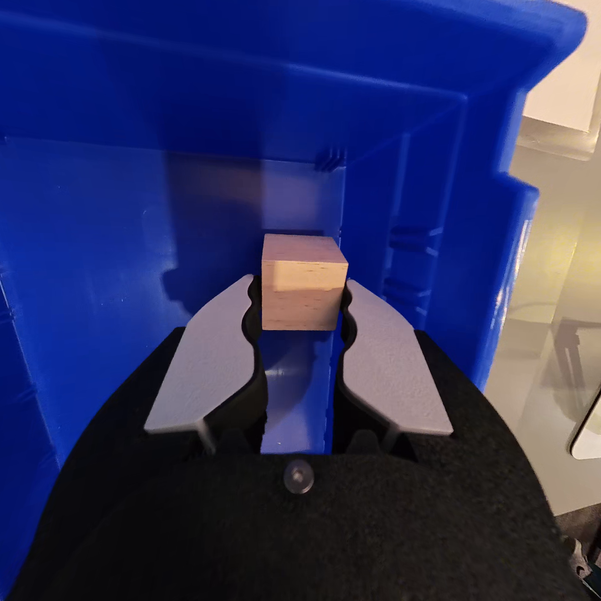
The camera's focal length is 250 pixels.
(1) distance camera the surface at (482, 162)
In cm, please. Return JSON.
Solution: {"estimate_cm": 7.6}
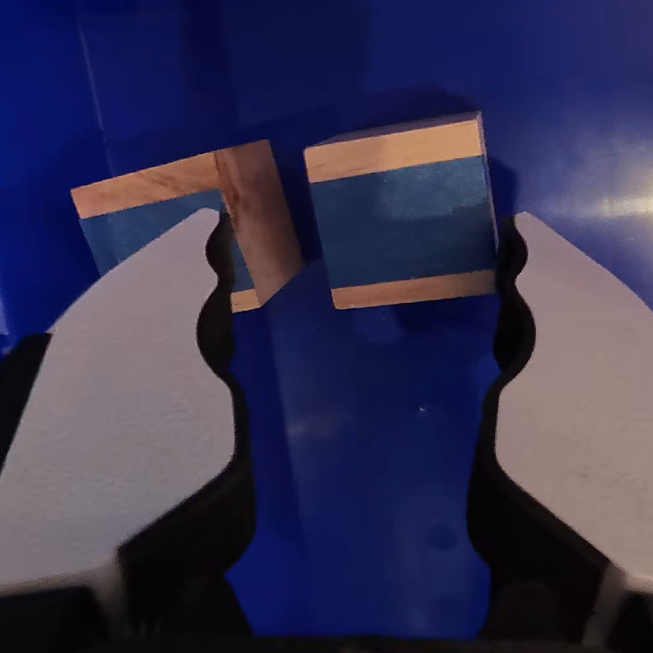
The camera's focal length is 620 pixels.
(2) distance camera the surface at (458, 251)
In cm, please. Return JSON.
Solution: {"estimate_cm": 13.5}
